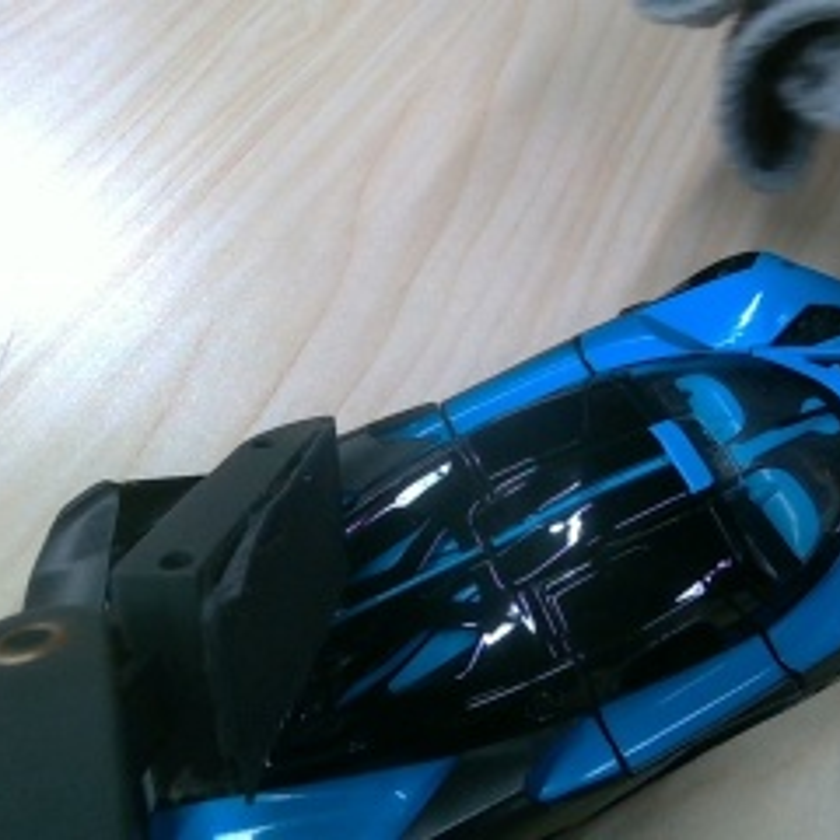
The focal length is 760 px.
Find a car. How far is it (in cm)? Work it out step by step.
Location: (603, 600)
Opposite edges: (470, 389), (650, 776)
Span in the image = sqrt((650 - 470)**2 + (776 - 389)**2) = 427 px
True span ~ 5.6 cm
Distance = focal length * true span / span in the image = 760 * 5.6 / 427 = 10.0 cm
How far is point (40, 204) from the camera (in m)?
0.180
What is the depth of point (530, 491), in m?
0.108
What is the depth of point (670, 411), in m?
0.113
